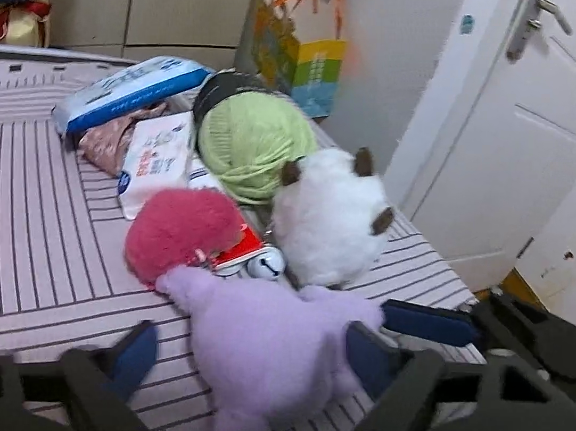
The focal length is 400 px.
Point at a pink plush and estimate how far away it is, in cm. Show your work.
Pixel: (180, 231)
Edges: (124, 255), (232, 201)
Apparent span = √((232 - 124)² + (255 - 201)²) = 121 px
True span ≈ 6.6 cm
Distance from the camera = focal length × true span / apparent span = 400 × 6.6 / 121 = 21.8 cm
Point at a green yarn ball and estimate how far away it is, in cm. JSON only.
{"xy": [254, 146], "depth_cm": 25.3}
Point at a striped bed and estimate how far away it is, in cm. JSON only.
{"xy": [31, 226], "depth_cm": 21.7}
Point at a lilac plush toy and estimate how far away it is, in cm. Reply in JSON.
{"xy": [265, 332], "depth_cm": 15.7}
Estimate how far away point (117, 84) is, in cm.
28.2
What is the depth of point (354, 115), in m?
0.75
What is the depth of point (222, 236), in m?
0.21
